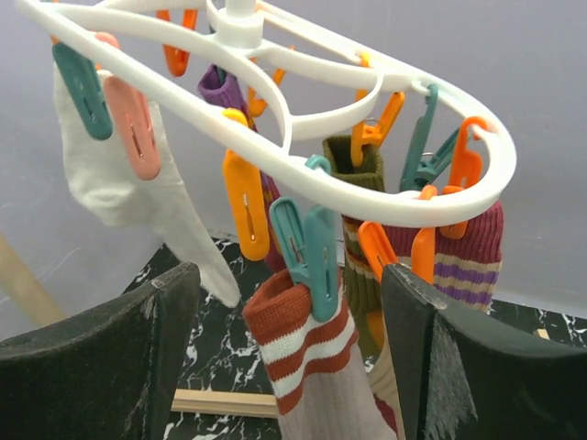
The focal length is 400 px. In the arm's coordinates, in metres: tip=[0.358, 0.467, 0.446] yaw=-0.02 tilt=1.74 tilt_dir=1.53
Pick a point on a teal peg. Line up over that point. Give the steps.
Teal peg: pixel (308, 242)
Where the gripper would land: (297, 332)
Error right in the picture ≈ 0.008 m
Error up in the picture ≈ 0.024 m
Picture right, in the arm's axes = (cos(yaw), sin(yaw)) = (cos(-0.02), sin(-0.02)) = (1.000, -0.020)
Picture up, in the arm's axes = (-sin(yaw), cos(yaw)) = (0.020, 1.000)
Move = error right × picture right + error up × picture up = 0.008 × (1.000, -0.020) + 0.024 × (0.020, 1.000) = (0.008, 0.024) m
Goal = tip + move = (0.358, 0.467) + (0.008, 0.024) = (0.366, 0.491) m
Distance to move = √(0.008² + 0.024²) = 0.025 m
Lined up before moving (within 0.02 m)? 0.025 ≥ 0.02, so no
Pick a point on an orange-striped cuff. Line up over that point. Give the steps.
Orange-striped cuff: pixel (314, 340)
Where the gripper would land: (297, 332)
Error right in the picture ≈ 0.006 m
Error up in the picture ≈ 0.005 m, after correcting for the viewing angle (in raw pixels, the point is below the landing spot)
Picture right, in the arm's axes = (cos(yaw), sin(yaw)) = (cos(-0.02), sin(-0.02)) = (1.000, -0.020)
Picture up, in the arm's axes = (-sin(yaw), cos(yaw)) = (0.020, 1.000)
Move = error right × picture right + error up × picture up = 0.006 × (1.000, -0.020) + 0.005 × (0.020, 1.000) = (0.006, 0.005) m
Goal = tip + move = (0.358, 0.467) + (0.006, 0.005) = (0.364, 0.472) m
Distance to move = √(0.006² + 0.005²) = 0.008 m
Lined up before moving (within 0.02 m)? 0.008 < 0.02, so yes
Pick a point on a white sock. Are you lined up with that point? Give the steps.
White sock: pixel (130, 196)
Where the gripper would land: (297, 332)
Error right in the picture ≈ -0.142 m
Error up in the picture ≈ 0.163 m
Picture right, in the arm's axes = (cos(yaw), sin(yaw)) = (cos(-0.02), sin(-0.02)) = (1.000, -0.020)
Picture up, in the arm's axes = (-sin(yaw), cos(yaw)) = (0.020, 1.000)
Move = error right × picture right + error up × picture up = -0.142 × (1.000, -0.020) + 0.163 × (0.020, 1.000) = (-0.139, 0.166) m
Goal = tip + move = (0.358, 0.467) + (-0.139, 0.166) = (0.219, 0.633) m
Distance to move = √((-0.139)² + 0.166²) = 0.217 m
Lined up (within 0.02 m)? 0.217 ≥ 0.02, so no
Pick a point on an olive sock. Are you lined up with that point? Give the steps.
Olive sock: pixel (365, 168)
Where the gripper would land: (297, 332)
Error right in the picture ≈ 0.043 m
Error up in the picture ≈ 0.114 m
Picture right, in the arm's axes = (cos(yaw), sin(yaw)) = (cos(-0.02), sin(-0.02)) = (1.000, -0.020)
Picture up, in the arm's axes = (-sin(yaw), cos(yaw)) = (0.020, 1.000)
Move = error right × picture right + error up × picture up = 0.043 × (1.000, -0.020) + 0.114 × (0.020, 1.000) = (0.045, 0.113) m
Goal = tip + move = (0.358, 0.467) + (0.045, 0.113) = (0.403, 0.580) m
Distance to move = √(0.045² + 0.113²) = 0.122 m
Lined up (within 0.02 m)? 0.122 ≥ 0.02, so no
